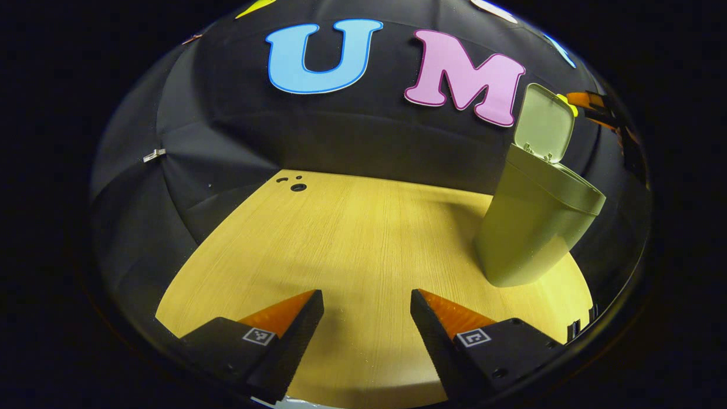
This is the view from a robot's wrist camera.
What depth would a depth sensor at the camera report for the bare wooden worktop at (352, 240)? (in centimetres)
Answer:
About 40.9 centimeters from the camera.
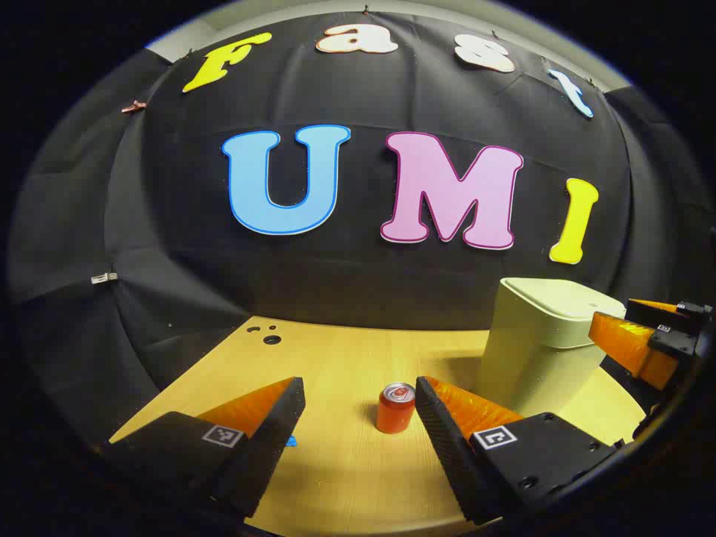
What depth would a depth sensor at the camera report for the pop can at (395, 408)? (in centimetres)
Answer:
About 29.7 centimeters from the camera.
